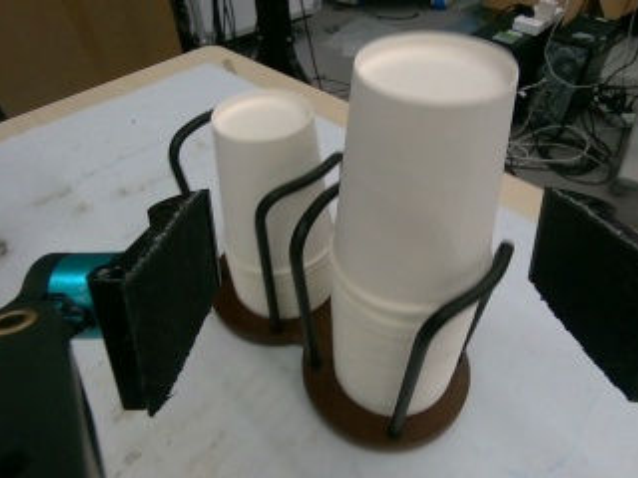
Is the point at (124, 200) further back in the scene than the point at (210, 74)? Answer yes or no.
Answer: No.
Is the point at (617, 236) further back in the scene than the point at (543, 351)? Answer yes or no.
Answer: No.
Is the point at (615, 433) further back in the scene than the point at (329, 76)? Answer yes or no.
Answer: No.
Depth to the point at (479, 100), please. (in inches) Tell me briefly.
Answer: The point at (479, 100) appears at a camera distance of 5.0 inches.
What is the direct line distance between the point at (479, 100) and the point at (210, 74)? (in inches) Tell me briefly.
Answer: The point at (479, 100) and the point at (210, 74) sit about 21.3 inches from each other.
